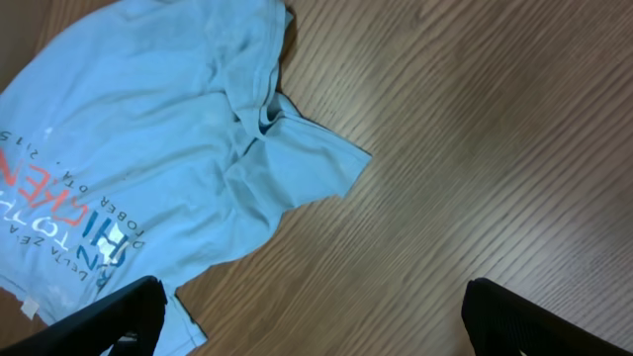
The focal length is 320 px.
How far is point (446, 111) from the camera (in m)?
0.313
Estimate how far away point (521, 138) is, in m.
0.302
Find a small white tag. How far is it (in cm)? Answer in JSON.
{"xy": [30, 308], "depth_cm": 53.0}
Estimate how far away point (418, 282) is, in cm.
35.9
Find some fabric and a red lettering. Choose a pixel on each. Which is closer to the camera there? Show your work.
Fabric: pixel (163, 156), depth ~ 40.3 cm
Red lettering: pixel (41, 184), depth ~ 46.1 cm
Compare the depths: 40.3 < 46.1
Closer: fabric
